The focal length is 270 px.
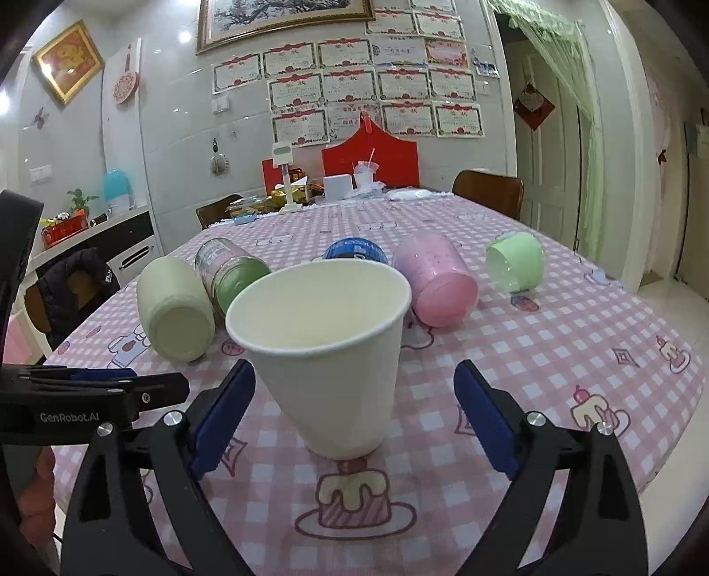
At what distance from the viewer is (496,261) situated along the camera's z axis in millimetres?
249

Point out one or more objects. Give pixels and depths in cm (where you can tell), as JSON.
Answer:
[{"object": "blue can", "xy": [355, 252]}, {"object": "pink cup", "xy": [437, 282], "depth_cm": 19.5}, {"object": "white paper cup", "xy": [326, 350], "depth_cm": 7.9}, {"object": "small green cup", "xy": [516, 262], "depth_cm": 22.4}, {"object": "pale green jar", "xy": [175, 308], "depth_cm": 17.9}, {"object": "pink checked tabletop", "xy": [554, 355], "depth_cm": 16.4}]

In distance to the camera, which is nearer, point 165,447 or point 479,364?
point 165,447

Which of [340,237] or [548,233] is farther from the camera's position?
[548,233]

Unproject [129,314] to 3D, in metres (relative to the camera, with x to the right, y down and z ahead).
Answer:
(-0.331, 0.037, 0.304)

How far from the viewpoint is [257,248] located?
0.496m

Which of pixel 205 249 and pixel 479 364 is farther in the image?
pixel 205 249

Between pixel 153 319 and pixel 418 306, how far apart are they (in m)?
0.207

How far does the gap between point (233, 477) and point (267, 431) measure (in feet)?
0.123

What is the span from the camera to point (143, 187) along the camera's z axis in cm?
117.9

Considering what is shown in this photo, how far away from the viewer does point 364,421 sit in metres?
0.109

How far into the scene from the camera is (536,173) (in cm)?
175.1

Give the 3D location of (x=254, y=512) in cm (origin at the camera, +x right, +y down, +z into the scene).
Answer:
(-4.8, 10.9, 9.4)

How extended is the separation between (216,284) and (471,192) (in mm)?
938

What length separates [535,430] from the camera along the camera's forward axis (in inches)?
2.37

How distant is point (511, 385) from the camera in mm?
150

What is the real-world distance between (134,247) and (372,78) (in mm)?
1518

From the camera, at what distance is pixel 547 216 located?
5.940ft
